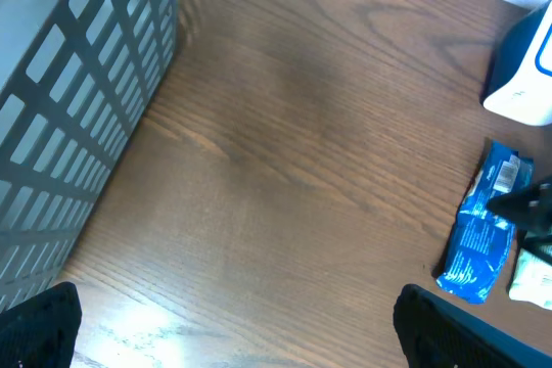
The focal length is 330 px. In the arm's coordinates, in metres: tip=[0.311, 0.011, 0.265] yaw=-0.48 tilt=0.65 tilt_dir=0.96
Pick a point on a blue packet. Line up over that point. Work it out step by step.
Blue packet: at (481, 233)
Going straight down, the gripper lands at: (208, 262)
Offset right in the image ≈ 0.306 m
Offset up in the image ≈ 0.035 m
Image right, in the arm's axes = (cos(yaw), sin(yaw)) = (cos(-0.48), sin(-0.48)) = (0.887, -0.462)
Image up, in the arm's axes = (-sin(yaw), cos(yaw)) = (0.462, 0.887)
Move = offset right · image right + offset up · image up = 0.306 · (0.887, -0.462) + 0.035 · (0.462, 0.887) = (0.288, -0.110) m
Target = tip + move = (0.311, 0.011) + (0.288, -0.110) = (0.599, -0.099) m
Length of the move = √(0.288² + (-0.110)²) = 0.308 m
Lined up before the move (within 0.02 m)? 0.308 ≥ 0.02, so no
